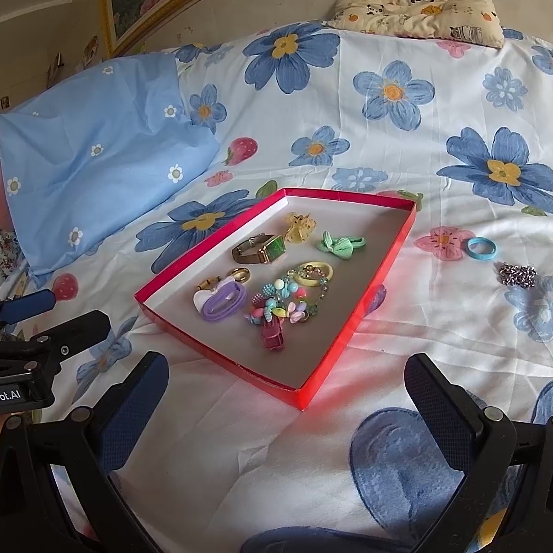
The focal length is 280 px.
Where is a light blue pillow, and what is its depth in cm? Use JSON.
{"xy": [97, 151], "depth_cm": 63.8}
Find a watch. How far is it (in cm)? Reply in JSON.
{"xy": [261, 249], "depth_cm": 29.8}
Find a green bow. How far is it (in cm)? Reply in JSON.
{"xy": [341, 244], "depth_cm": 28.8}
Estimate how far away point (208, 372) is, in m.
0.198
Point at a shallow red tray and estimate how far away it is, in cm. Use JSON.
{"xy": [339, 338], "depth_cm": 17.9}
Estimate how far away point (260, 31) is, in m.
0.583
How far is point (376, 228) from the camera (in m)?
0.325
